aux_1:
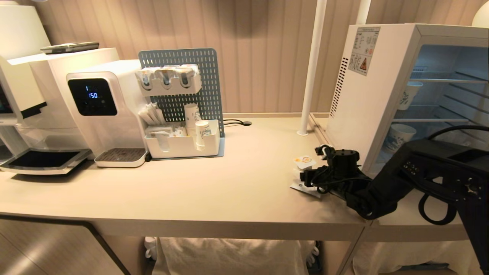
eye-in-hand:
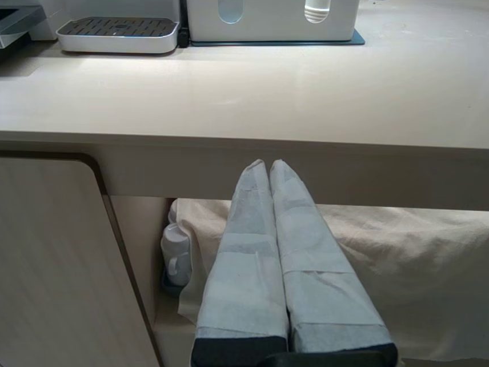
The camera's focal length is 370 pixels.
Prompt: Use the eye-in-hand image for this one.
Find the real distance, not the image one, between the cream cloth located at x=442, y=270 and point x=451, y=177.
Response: 35.7 centimetres

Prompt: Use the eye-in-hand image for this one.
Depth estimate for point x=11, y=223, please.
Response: 52.8 centimetres

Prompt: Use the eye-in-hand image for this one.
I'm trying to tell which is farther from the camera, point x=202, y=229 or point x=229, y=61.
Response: point x=202, y=229

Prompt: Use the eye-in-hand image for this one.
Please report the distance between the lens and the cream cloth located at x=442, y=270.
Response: 71.9 centimetres

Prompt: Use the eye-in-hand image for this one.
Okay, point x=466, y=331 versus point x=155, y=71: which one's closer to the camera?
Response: point x=155, y=71

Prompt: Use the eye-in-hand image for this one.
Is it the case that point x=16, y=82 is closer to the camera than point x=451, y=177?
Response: no

